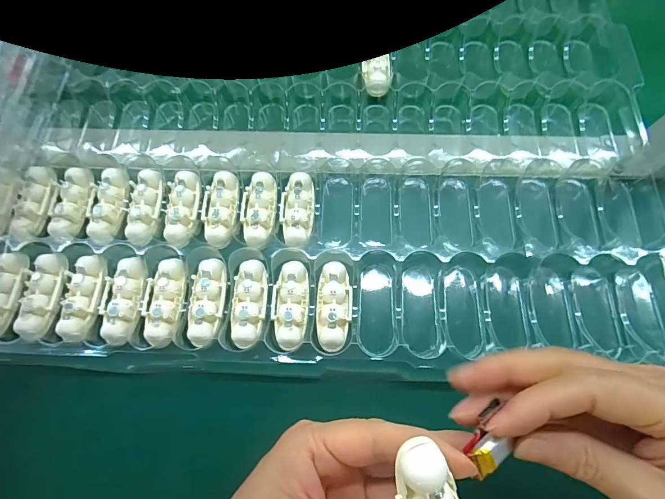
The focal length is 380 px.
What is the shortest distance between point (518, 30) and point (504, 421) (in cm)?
35.4

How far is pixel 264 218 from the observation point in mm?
292

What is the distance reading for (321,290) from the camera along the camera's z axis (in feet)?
0.907

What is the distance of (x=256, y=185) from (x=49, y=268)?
16.6 centimetres

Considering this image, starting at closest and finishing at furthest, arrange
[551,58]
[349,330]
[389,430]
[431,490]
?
[431,490]
[389,430]
[349,330]
[551,58]

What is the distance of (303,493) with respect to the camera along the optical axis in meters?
0.170

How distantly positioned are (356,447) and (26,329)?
248 millimetres

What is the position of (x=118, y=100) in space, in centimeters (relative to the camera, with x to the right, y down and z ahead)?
(-19.1, -13.2, 33.6)

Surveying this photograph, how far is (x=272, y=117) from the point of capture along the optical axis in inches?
13.75

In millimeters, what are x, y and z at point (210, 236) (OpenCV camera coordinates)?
(-94, -10, 293)

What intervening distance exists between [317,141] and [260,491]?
0.260 m

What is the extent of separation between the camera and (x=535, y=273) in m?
0.275

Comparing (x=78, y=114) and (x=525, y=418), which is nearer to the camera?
(x=525, y=418)

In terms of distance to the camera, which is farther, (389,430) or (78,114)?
(78,114)

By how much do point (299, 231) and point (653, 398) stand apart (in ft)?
0.716

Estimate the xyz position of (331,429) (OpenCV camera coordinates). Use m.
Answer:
(-0.001, 0.085, 0.177)

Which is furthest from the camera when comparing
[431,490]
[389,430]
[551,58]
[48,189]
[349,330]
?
[551,58]

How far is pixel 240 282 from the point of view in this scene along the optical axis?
0.275 metres

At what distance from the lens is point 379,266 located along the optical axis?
0.965ft

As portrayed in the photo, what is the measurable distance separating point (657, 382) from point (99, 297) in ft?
1.082

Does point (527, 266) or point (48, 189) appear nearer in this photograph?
point (527, 266)

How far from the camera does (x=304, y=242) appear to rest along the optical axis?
28.7cm

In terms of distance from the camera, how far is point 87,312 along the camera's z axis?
0.896ft
